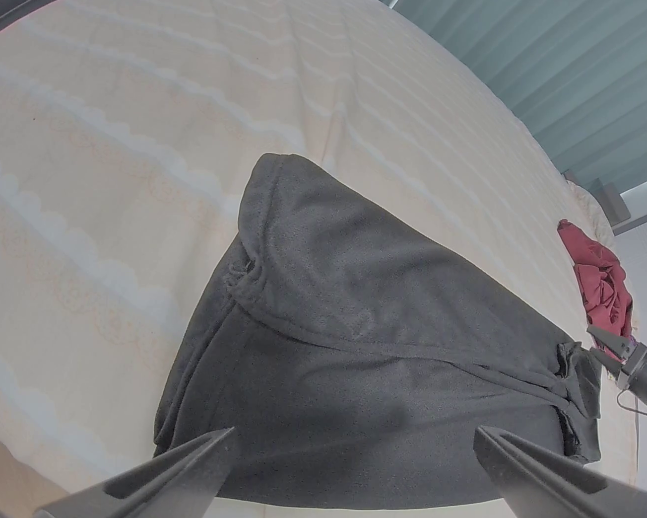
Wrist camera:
Question: Estimate the extra distance from the camera to pixel (x=487, y=165) compared with pixel (x=130, y=418). Give it in inches. Leave out the unit.
Answer: 12.2

Question: Estimate the extra distance from the camera to pixel (x=341, y=79) compared with pixel (x=348, y=227). Give it in inches. Leave out the unit.
Answer: 4.4

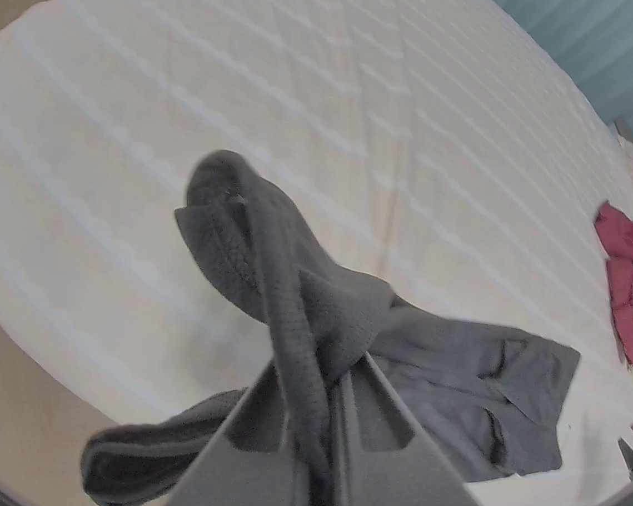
Question: Estimate the extra distance from the camera to pixel (x=486, y=102) compared with pixel (x=106, y=29). Give it in inches. Leave out the unit.
Answer: 9.1

Question: Estimate the extra distance from the camera to pixel (x=296, y=71) compared with pixel (x=90, y=213). Give it in inches. Leave out the unit.
Answer: 3.9

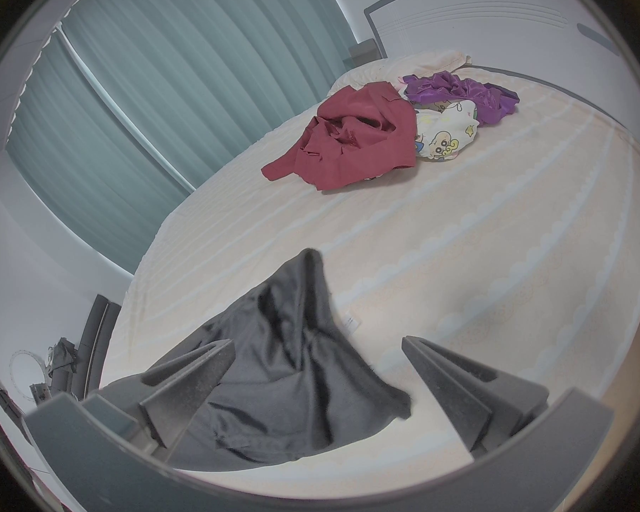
Question: Estimate the extra distance from the camera to pixel (x=310, y=194) compared with pixel (x=403, y=240). Give it in inches. Leave out the unit.
Answer: 5.3

Question: Estimate the extra distance from the camera to pixel (x=371, y=195) compared with pixel (x=463, y=209). Give it in inches. Leave out the unit.
Answer: 3.1

